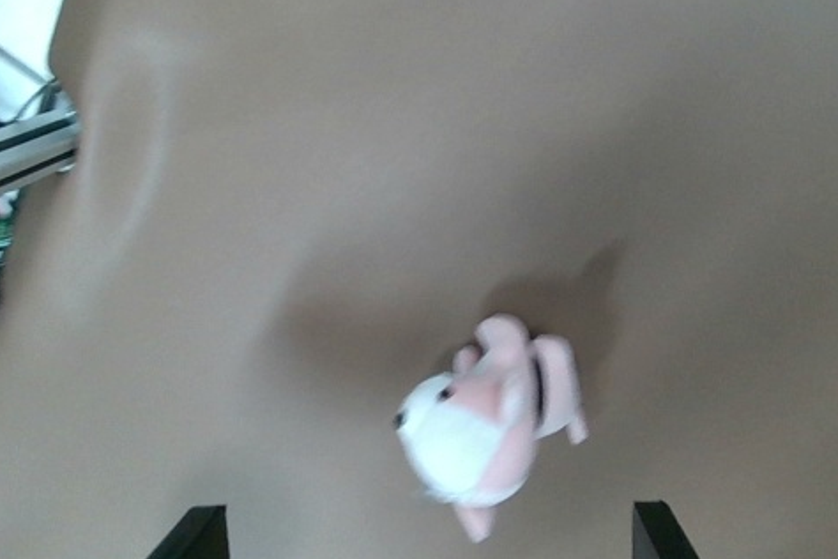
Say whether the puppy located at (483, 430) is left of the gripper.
no

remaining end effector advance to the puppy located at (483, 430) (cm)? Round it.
36 cm

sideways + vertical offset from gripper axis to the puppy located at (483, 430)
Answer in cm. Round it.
right: 2 cm, down: 11 cm

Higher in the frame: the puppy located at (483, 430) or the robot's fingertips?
the puppy located at (483, 430)

